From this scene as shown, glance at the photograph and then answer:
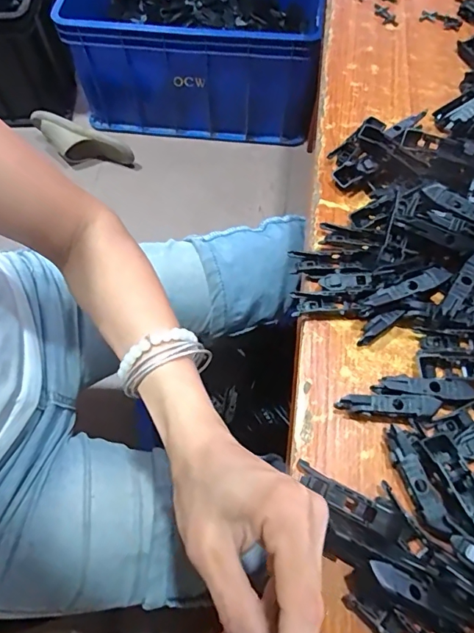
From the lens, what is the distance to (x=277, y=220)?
23.38 inches

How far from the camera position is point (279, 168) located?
113.5 centimetres

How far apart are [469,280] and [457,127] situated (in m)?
0.169

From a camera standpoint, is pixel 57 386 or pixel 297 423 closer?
pixel 297 423

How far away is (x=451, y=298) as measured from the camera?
32.0 centimetres

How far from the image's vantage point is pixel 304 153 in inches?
45.74

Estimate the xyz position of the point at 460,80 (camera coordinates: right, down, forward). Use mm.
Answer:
(230, -244, 451)

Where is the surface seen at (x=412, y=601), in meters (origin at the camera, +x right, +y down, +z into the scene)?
(0.095, 0.155, 0.254)

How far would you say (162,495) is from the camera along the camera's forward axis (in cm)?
42.0

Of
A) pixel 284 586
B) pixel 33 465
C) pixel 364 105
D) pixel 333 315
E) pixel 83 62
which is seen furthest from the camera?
pixel 83 62

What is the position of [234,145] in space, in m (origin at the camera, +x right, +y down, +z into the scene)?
(-0.006, -0.443, 1.128)

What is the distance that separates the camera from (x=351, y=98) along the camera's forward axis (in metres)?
0.439

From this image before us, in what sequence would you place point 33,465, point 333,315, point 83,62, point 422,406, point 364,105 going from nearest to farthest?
point 422,406, point 333,315, point 33,465, point 364,105, point 83,62

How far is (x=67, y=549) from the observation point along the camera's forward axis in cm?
37.9

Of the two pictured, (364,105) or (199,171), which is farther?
(199,171)

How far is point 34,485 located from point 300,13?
122.9 cm

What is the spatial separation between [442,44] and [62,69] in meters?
0.970

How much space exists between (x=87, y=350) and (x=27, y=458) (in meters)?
0.118

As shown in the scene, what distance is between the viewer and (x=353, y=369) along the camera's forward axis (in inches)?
13.08

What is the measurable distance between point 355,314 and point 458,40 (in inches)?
13.99

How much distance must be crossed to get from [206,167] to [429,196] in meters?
0.827

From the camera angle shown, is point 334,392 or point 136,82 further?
point 136,82

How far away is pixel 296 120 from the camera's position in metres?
1.089
